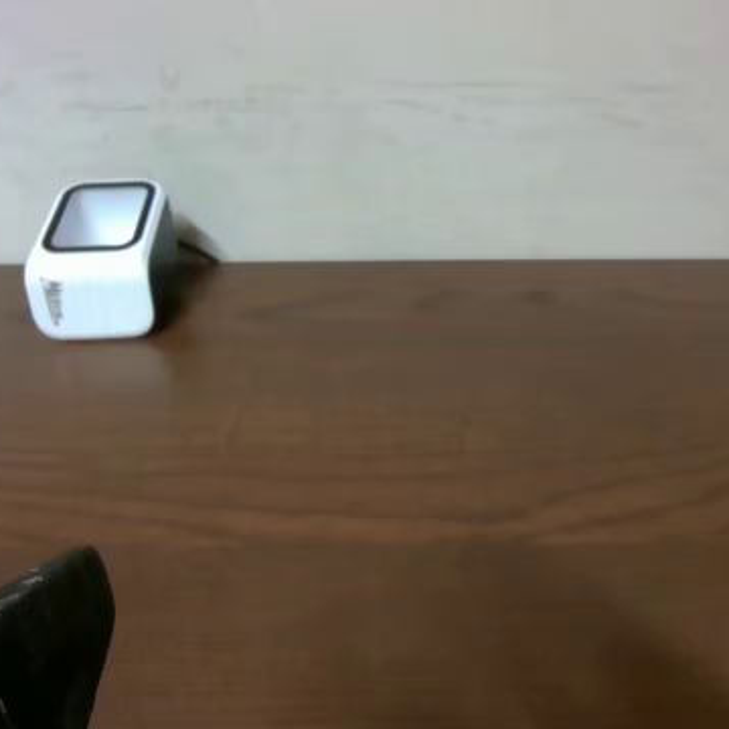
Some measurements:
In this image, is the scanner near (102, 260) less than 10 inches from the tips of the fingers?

nope

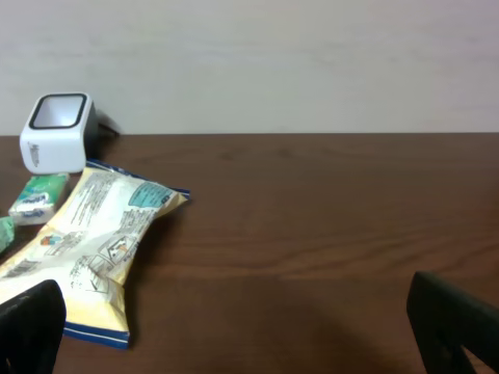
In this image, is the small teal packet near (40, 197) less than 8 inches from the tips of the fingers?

nope

